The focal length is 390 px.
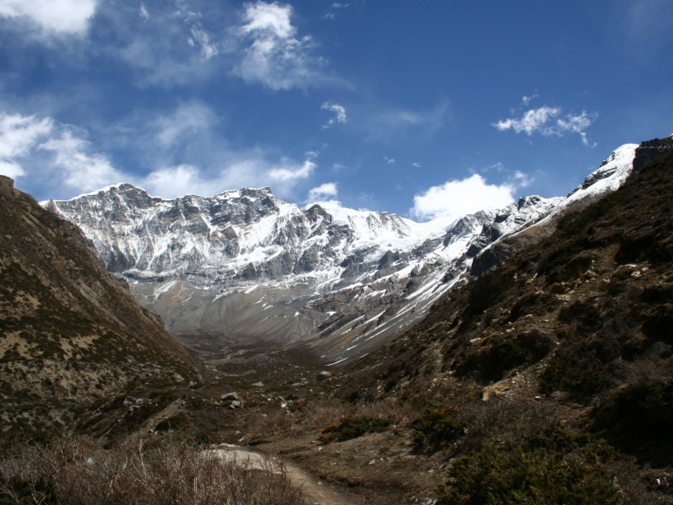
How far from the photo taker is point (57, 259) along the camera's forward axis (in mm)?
76783

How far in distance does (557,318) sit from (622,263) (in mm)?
4450

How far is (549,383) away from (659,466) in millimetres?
6778

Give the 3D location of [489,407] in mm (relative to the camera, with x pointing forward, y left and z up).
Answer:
(11229, -4459, -4489)

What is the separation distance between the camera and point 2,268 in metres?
54.9

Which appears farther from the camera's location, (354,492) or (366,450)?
(366,450)

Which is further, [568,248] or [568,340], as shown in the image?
[568,248]

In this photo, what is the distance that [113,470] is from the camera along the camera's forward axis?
7342 mm

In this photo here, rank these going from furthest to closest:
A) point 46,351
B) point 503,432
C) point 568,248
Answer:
point 46,351 > point 568,248 > point 503,432

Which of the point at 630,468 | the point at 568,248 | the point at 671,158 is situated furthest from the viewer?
the point at 671,158

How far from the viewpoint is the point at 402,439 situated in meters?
13.6

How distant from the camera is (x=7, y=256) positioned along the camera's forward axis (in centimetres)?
5822

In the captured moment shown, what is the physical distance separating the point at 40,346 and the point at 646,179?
65.0 metres

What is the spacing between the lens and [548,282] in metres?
22.1

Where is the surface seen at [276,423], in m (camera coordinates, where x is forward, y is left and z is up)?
(22.32, 3.42, -9.79)

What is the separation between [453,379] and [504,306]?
7.50 m

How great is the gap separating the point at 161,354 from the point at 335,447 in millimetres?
70821

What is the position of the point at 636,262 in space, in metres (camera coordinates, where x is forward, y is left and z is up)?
(17.68, -13.83, -0.46)

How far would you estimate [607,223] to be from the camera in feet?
81.3

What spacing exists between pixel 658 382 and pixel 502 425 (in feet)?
11.6

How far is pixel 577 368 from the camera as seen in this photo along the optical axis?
1280 cm

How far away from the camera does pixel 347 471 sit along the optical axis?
38.7 ft

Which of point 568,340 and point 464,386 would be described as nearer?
point 568,340
